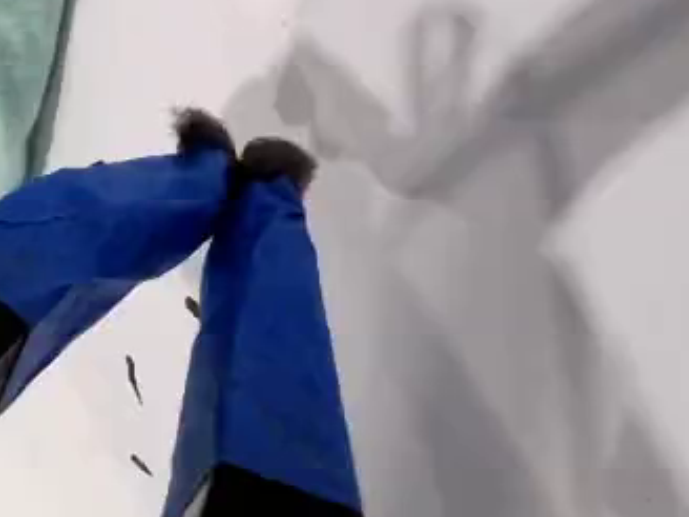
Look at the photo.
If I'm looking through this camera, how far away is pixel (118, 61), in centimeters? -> ~20.1 centimeters
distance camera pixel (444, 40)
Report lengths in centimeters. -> ~16.2 centimeters
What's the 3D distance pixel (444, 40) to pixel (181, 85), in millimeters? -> ~55 millimeters
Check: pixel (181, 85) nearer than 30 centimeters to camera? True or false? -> true
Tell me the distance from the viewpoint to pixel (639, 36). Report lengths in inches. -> ~5.8 inches
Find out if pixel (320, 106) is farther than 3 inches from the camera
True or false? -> true
